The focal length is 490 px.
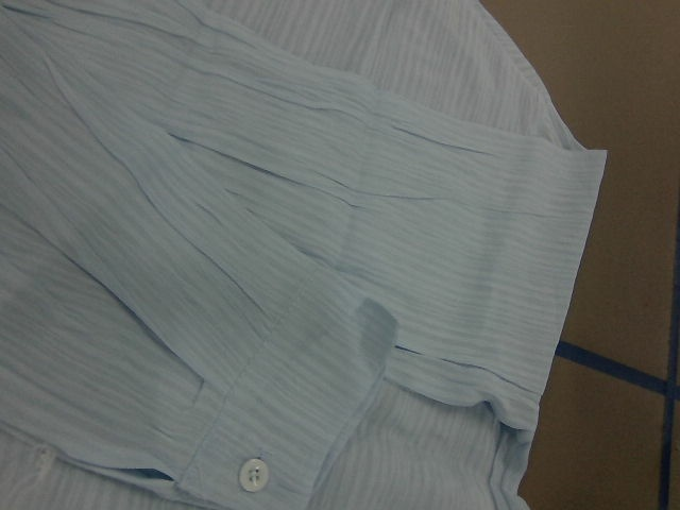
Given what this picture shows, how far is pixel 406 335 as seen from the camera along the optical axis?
24.6 centimetres

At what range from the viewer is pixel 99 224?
19.2 centimetres

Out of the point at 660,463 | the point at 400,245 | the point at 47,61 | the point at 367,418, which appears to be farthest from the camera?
the point at 660,463

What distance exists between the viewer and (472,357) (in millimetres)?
254

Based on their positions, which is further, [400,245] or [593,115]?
[593,115]

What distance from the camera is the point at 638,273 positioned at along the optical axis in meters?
0.34

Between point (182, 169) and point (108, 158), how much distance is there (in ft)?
0.09

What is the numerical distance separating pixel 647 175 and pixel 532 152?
0.12 m

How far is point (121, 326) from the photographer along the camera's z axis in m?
0.19

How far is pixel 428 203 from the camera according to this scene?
26.8cm

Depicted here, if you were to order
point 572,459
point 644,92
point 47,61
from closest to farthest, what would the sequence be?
point 47,61, point 572,459, point 644,92

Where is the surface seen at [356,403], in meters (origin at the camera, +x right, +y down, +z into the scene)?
(0.007, 0.066, 0.225)

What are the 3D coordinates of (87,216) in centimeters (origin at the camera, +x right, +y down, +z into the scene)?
(-9.7, -1.6, 19.0)

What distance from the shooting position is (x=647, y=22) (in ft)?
1.30

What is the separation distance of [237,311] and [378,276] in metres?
0.07

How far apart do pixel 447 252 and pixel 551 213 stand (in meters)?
0.08

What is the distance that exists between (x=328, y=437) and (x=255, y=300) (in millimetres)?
68

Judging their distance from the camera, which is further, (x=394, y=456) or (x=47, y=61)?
(x=394, y=456)

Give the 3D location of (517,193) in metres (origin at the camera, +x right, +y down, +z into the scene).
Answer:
(0.106, -0.038, 0.294)

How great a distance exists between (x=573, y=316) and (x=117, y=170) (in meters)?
0.27

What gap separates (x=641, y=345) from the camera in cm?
33.2

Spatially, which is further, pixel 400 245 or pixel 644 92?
pixel 644 92

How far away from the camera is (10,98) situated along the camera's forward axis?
0.609ft
